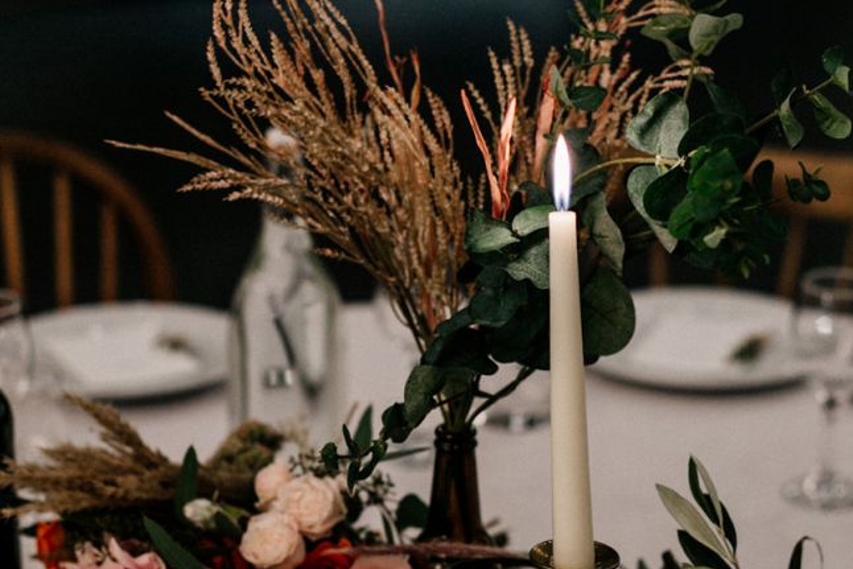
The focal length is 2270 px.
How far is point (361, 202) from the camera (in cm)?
146.0
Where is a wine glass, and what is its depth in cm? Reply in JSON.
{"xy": [832, 370], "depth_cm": 201.0}
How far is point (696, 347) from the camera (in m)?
2.279
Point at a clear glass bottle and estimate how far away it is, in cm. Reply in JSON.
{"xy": [287, 335], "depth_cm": 196.4}
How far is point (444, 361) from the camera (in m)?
1.388
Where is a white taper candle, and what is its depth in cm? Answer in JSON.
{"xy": [565, 383], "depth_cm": 127.4}
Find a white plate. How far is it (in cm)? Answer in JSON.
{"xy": [707, 341], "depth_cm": 229.8}
